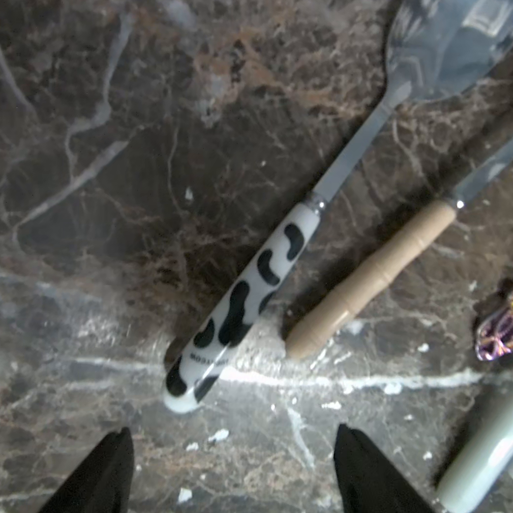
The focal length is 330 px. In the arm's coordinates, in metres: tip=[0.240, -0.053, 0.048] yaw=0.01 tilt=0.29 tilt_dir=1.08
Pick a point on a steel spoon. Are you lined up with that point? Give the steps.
Steel spoon: at (467, 12)
Spot straight below the gripper: (218, 390)
Offset right in the picture ≈ 0.079 m
Offset up in the picture ≈ 0.118 m
Picture right, in the arm's axes = (cos(yaw), sin(yaw)) = (cos(0.01), sin(0.01)) = (1.000, 0.010)
Picture up, in the arm's axes = (-sin(yaw), cos(yaw)) = (-0.010, 1.000)
Move = offset right * picture right + offset up * picture up = 0.079 * (1.000, 0.010) + 0.118 * (-0.010, 1.000) = (0.078, 0.119) m
New position = tip + move = (0.240, -0.053) + (0.078, 0.119) = (0.318, 0.066) m
Length of the move = sqrt(0.078^2 + 0.119^2) = 0.142 m
Lined up (within 0.02 m)? 0.142 >= 0.02, so no
